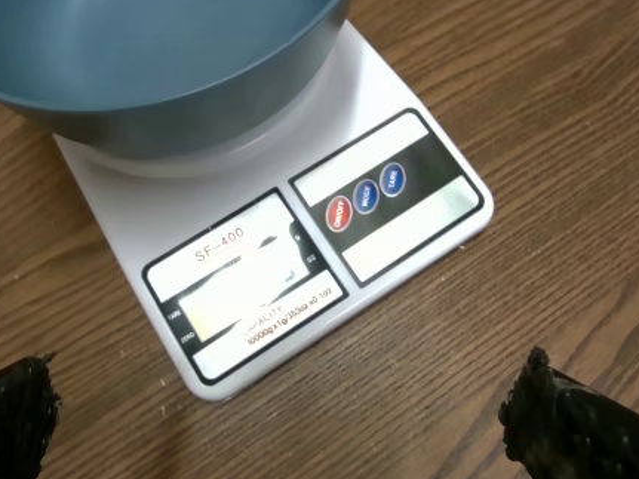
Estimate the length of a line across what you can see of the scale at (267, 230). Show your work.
Actual size ~ 15.0 cm
Edge pixels: (127, 277), (425, 109)
Size in pixels = sqrt((425 - 127)**2 + (277 - 109)**2) = 342 px
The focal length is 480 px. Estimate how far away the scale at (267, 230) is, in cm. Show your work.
Depth = focal length * actual size / size in pixels = 480 * 15.0 / 342 = 21.1 cm
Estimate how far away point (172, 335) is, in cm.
19.2
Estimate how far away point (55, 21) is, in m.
0.22
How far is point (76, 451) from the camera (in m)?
0.20
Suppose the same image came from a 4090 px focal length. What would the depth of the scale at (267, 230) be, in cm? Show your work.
Depth = focal length * actual size / size in pixels = 4090 * 15.0 / 342 = 179.4 cm
